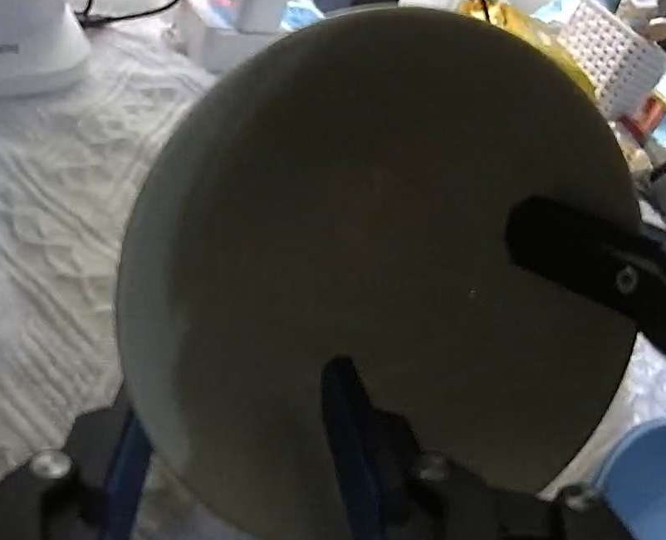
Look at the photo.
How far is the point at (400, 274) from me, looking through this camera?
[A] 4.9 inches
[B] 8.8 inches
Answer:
[A] 4.9 inches
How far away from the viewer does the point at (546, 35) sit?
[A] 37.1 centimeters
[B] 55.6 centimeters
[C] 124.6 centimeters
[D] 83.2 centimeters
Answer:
[A] 37.1 centimeters
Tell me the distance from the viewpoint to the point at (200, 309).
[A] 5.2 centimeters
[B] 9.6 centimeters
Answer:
[B] 9.6 centimeters
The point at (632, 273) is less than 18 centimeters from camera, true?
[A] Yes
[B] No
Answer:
[A] Yes
